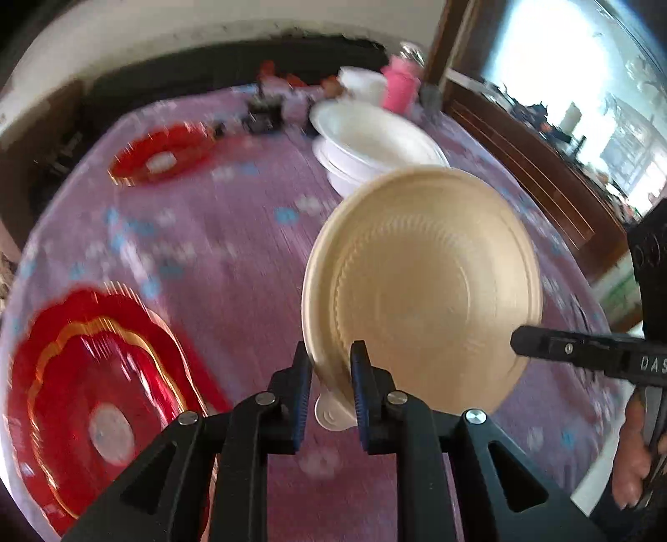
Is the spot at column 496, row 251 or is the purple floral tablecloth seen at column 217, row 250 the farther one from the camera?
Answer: The purple floral tablecloth seen at column 217, row 250
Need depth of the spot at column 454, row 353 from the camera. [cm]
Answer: 13.8 cm
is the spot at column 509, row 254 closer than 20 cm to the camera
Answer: Yes
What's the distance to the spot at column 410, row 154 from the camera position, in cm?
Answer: 26.7 cm
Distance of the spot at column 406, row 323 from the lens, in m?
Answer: 0.141 m
